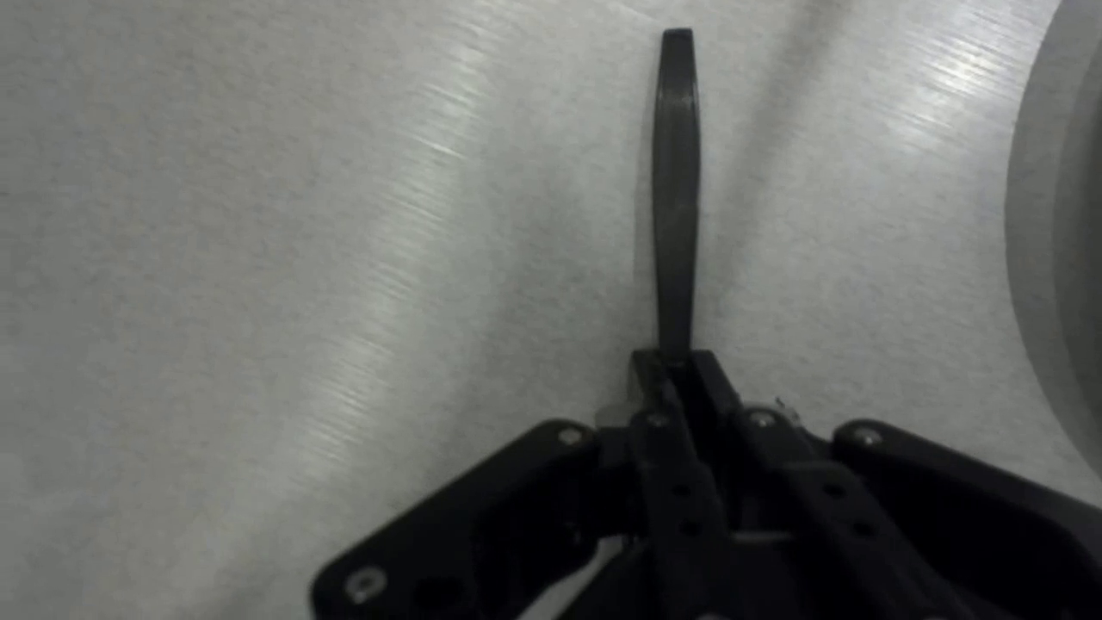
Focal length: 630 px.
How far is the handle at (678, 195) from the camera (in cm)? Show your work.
Physical span ≈ 1.2 cm
Edge pixels: (652, 195), (699, 195)
Span in the image = 699 - 652 = 47 px
Depth = focal length · physical span / span in the image = 630 · 1.2 / 47 = 16.1 cm
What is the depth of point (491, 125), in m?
0.171
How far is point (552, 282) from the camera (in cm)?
17.4
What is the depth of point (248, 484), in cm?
18.8
